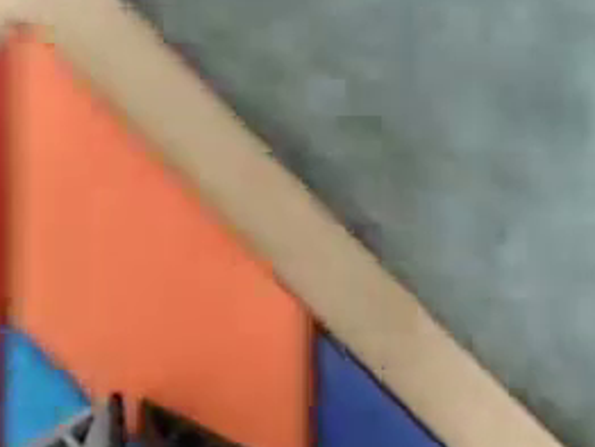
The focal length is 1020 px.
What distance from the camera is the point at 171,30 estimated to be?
13.0 centimetres

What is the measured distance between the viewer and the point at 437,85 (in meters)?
0.131

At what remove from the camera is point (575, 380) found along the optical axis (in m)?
0.133

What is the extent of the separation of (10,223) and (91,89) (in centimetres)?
1.9

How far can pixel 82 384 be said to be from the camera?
0.122 m

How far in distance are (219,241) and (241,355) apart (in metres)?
0.014

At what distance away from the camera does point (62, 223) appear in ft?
0.397

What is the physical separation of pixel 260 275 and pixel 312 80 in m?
0.026

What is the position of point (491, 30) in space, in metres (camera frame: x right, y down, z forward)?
(0.024, -0.024, 0.132)

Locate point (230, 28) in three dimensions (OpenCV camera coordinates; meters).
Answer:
(-0.008, -0.024, 0.130)

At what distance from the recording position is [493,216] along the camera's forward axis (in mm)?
132

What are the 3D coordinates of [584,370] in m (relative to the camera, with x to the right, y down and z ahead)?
(0.037, 0.019, 0.133)

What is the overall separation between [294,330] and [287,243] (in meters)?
0.010

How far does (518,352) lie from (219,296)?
4.0cm

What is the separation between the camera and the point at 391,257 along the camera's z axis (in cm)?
13.1

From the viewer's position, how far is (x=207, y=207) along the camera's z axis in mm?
122

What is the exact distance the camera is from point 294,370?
12.3 cm

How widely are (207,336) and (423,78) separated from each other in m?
0.042
